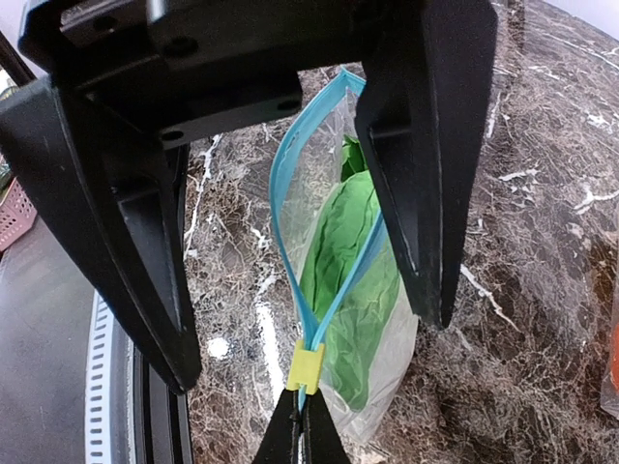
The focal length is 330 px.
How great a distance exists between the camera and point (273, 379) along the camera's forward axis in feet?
0.709

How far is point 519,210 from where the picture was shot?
22.3 centimetres

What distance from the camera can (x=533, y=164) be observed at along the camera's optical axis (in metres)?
0.241

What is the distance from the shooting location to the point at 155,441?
0.210 metres

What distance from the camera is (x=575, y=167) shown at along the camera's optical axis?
0.222 metres

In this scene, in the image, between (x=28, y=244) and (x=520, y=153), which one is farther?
(x=28, y=244)

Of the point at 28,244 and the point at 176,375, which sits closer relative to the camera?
the point at 176,375

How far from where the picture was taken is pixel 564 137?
243 millimetres

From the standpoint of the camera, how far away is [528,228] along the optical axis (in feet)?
0.698

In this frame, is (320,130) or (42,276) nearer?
(320,130)

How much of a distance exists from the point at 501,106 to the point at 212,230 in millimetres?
330

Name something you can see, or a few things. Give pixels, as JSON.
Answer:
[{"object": "blue zipper track", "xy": [288, 174]}, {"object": "zip-top bag", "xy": [392, 338]}]

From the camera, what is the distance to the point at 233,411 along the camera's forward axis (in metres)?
0.210

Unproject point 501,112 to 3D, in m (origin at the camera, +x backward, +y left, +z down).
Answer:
(-0.286, -0.209, -0.125)

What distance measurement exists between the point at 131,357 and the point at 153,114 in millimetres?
253

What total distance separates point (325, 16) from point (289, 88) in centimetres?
3.3

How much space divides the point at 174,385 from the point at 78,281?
0.369 meters

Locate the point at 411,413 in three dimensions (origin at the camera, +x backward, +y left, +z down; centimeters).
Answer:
(-17.5, -6.8, 11.0)
